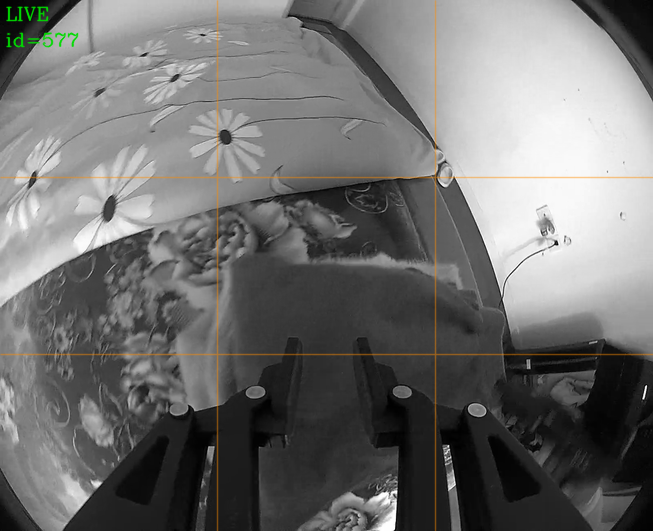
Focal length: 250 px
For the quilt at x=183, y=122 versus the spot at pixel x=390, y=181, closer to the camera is the quilt at x=183, y=122.
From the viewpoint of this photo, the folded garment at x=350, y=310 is 16.2 centimetres away.
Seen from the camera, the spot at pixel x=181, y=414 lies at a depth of 6.1 centimetres.
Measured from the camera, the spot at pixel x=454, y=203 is 154.6 centimetres away.
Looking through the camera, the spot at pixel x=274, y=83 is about 44.4 centimetres away.
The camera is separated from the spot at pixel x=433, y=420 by 6.5 centimetres.
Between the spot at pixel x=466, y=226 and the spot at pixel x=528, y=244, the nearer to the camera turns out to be the spot at pixel x=528, y=244.
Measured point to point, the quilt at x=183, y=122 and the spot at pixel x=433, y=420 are 52.5 centimetres apart.
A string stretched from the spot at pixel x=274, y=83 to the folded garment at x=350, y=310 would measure 57.1 centimetres.
